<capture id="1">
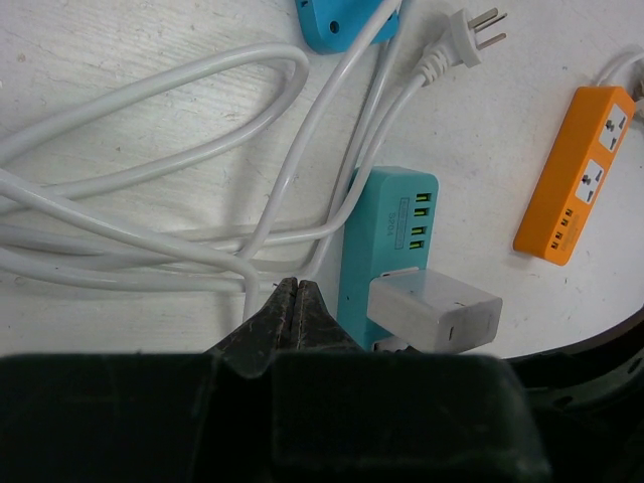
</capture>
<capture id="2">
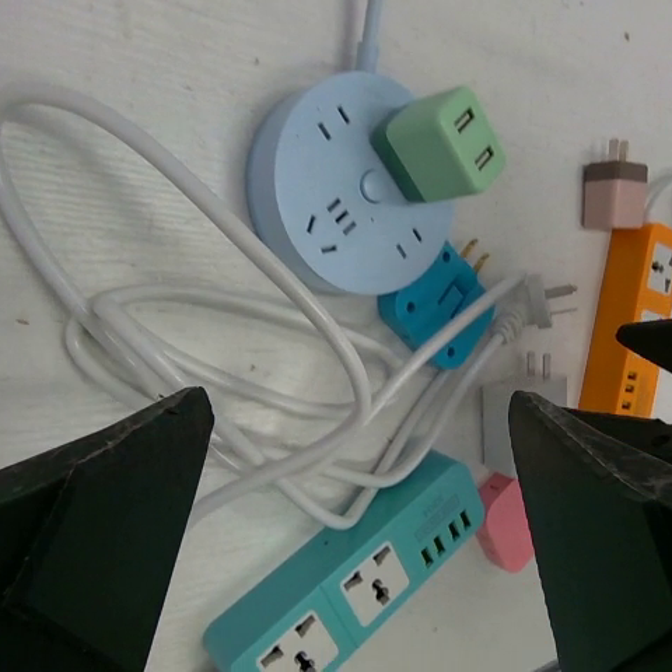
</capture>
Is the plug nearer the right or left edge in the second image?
right
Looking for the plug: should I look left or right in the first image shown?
right
